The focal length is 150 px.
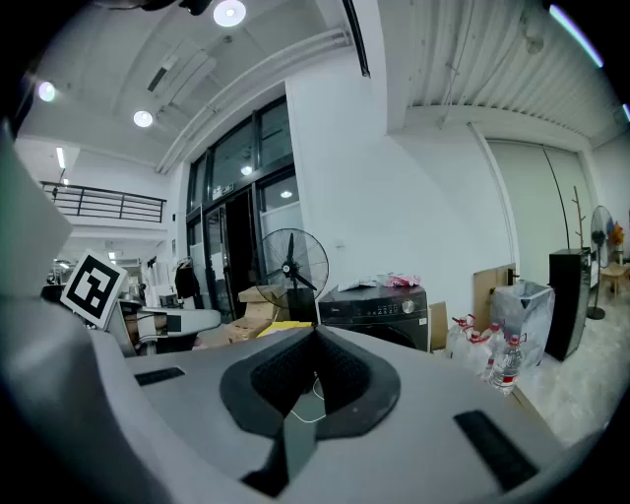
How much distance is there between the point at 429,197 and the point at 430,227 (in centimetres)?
30.4

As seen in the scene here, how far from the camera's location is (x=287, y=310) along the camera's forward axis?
181.1 cm

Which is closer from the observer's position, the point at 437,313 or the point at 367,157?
the point at 437,313

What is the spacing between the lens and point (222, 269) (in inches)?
98.29

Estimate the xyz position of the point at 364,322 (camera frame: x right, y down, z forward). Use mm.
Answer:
(252, 356, 711)

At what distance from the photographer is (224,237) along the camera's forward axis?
246.0cm

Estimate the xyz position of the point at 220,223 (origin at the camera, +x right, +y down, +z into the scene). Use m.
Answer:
(-1.786, -0.561, 2.488)

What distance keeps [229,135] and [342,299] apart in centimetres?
406.8

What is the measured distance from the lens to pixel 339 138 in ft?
4.84

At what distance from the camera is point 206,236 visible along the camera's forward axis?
8.909 ft

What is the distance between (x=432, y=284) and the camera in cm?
120.1

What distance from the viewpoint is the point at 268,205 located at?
226.2 cm

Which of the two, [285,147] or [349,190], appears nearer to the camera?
[349,190]

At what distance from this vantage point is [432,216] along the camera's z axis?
1188 mm

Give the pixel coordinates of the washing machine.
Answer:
[379,313]

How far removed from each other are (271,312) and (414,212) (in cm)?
183.3

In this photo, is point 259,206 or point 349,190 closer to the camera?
point 349,190

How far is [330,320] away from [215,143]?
4.37m
